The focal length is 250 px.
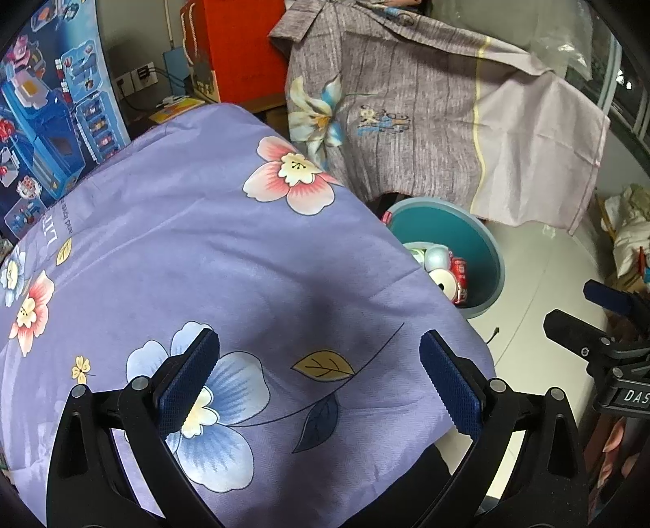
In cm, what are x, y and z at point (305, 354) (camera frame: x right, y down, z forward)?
(-1.1, 8.0, 20.9)

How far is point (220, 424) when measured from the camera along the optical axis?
0.171 meters

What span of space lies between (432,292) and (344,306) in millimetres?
97

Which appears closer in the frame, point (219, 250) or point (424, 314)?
point (424, 314)

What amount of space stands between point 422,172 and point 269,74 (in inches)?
17.93

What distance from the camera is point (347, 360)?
207 mm

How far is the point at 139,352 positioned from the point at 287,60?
692mm

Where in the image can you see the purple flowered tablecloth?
(204,251)

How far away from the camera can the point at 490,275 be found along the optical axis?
0.358 meters

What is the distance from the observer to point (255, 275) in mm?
252

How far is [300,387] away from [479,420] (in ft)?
0.530

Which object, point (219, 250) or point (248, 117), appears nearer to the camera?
point (219, 250)

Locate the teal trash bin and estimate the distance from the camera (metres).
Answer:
(483, 247), 0.390 metres

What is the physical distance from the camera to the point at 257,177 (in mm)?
330

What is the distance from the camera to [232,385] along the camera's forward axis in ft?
0.626

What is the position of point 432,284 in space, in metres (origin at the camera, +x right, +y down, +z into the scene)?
(0.126, 0.022, 0.254)

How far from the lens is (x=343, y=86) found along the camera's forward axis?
0.482 m

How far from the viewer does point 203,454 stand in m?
0.152

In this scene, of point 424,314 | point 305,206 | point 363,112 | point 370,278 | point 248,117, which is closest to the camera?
point 424,314
